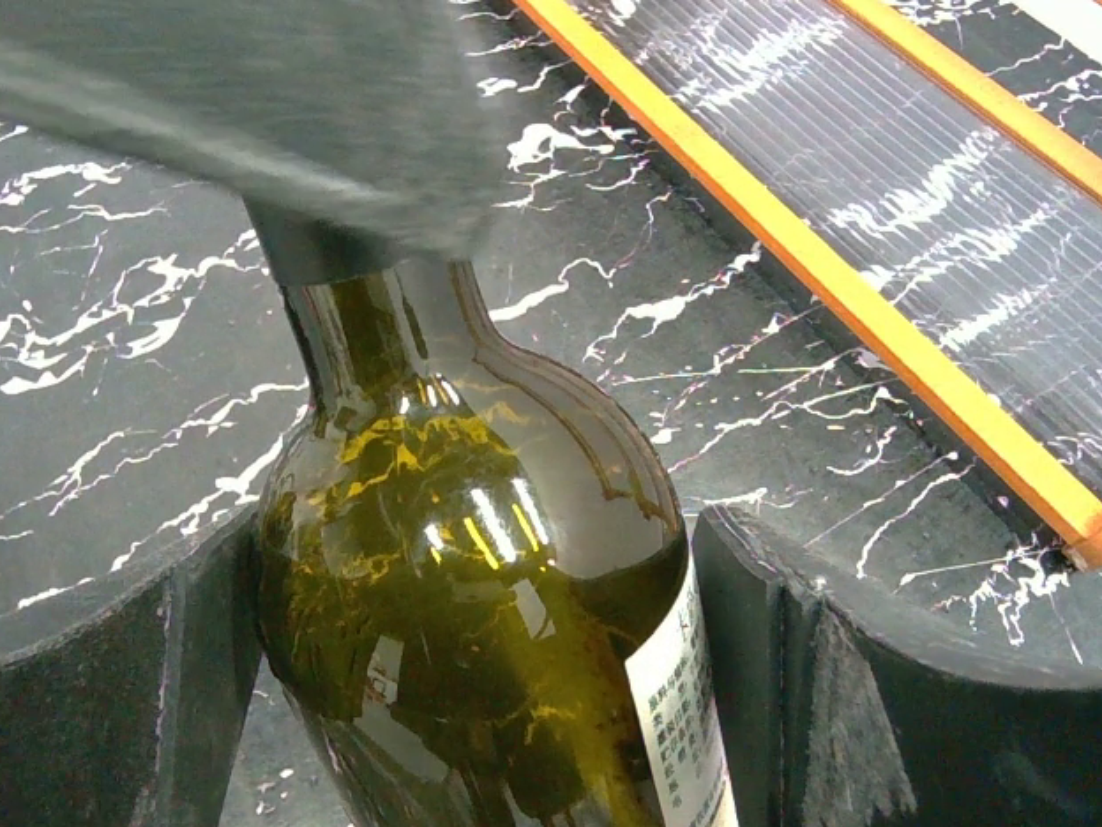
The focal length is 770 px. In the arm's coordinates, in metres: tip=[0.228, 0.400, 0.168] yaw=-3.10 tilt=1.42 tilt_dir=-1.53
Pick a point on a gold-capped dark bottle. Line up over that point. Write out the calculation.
Gold-capped dark bottle: at (486, 652)
Spot straight below the gripper: (492, 522)
Gap right in the picture ~ 0.001 m
Gap up in the picture ~ -0.036 m
Picture right, in the arm's axes = (cos(yaw), sin(yaw)) = (cos(-3.10), sin(-3.10)) = (-0.999, -0.042)
Picture up, in the arm's axes = (-sin(yaw), cos(yaw)) = (0.042, -0.999)
Move = gap right * picture right + gap up * picture up = 0.001 * (-0.999, -0.042) + (-0.036) * (0.042, -0.999) = (-0.003, 0.036) m
Target = tip + move = (0.228, 0.400) + (-0.003, 0.036) = (0.225, 0.436) m
Distance to move = sqrt((-0.003)**2 + 0.036**2) = 0.036 m
Already lined up (within 0.02 m)? 0.036 >= 0.02, so no
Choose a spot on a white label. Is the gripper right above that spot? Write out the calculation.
White label: at (664, 667)
Spot straight below the gripper: (492, 522)
Gap right in the picture ~ 0.026 m
Gap up in the picture ~ -0.035 m
Picture right, in the arm's axes = (cos(yaw), sin(yaw)) = (cos(-3.10), sin(-3.10)) = (-0.999, -0.042)
Picture up, in the arm's axes = (-sin(yaw), cos(yaw)) = (0.042, -0.999)
Move = gap right * picture right + gap up * picture up = 0.026 * (-0.999, -0.042) + (-0.035) * (0.042, -0.999) = (-0.027, 0.034) m
Target = tip + move = (0.228, 0.400) + (-0.027, 0.034) = (0.201, 0.434) m
Distance to move = sqrt((-0.027)**2 + 0.034**2) = 0.043 m
Lined up (within 0.02 m)? 0.043 >= 0.02, so no
